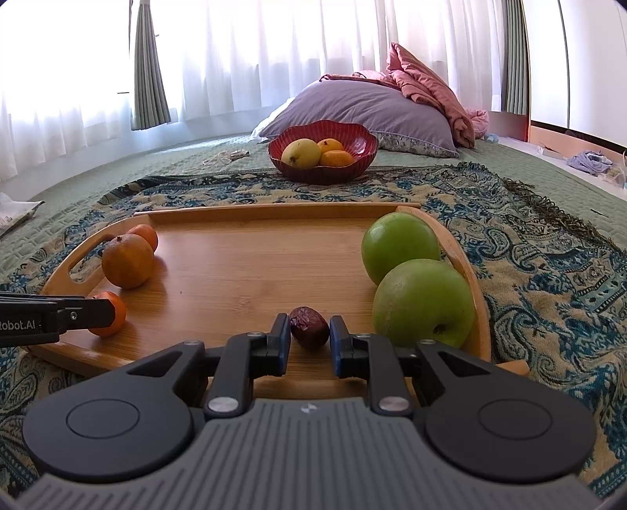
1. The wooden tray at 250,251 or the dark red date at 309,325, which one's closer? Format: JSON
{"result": "dark red date"}
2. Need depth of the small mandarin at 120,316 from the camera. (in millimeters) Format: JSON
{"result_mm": 176}
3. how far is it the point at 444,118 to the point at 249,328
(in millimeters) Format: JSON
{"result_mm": 935}
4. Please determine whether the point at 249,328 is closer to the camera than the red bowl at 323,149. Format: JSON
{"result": true}
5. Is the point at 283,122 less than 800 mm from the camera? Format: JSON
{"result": false}
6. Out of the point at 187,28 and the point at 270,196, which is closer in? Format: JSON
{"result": "point at 270,196"}
